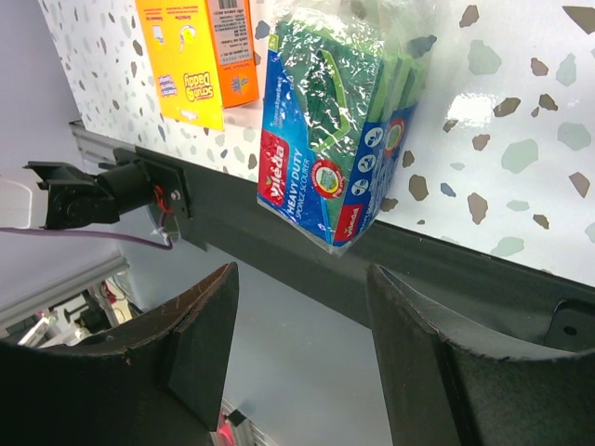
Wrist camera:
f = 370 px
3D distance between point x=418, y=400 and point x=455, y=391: 23 mm
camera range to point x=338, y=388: 421 mm
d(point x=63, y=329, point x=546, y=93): 1737 mm
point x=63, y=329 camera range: 1450 mm
